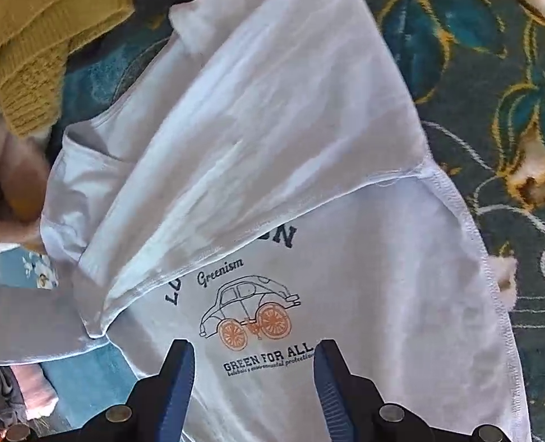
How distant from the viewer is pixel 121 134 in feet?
0.877

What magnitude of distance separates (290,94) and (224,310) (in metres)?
0.162

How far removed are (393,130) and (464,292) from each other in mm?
99

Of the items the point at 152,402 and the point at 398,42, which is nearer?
the point at 152,402

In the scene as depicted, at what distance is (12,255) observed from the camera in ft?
1.491

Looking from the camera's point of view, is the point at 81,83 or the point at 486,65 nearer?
the point at 486,65

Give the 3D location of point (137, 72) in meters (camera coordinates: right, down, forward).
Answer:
(-0.109, -0.126, 0.253)

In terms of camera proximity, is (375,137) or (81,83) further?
(81,83)

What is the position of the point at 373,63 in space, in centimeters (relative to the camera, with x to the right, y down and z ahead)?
(5.3, -8.3, 16.2)

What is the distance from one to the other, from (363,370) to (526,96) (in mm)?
199

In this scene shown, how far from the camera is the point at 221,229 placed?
0.238 metres

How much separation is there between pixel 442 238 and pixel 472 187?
1.35 inches

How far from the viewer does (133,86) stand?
25.3 cm

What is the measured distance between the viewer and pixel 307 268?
218mm

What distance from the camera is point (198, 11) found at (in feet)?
0.642

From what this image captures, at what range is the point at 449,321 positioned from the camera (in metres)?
0.183

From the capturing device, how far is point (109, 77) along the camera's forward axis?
0.267 m
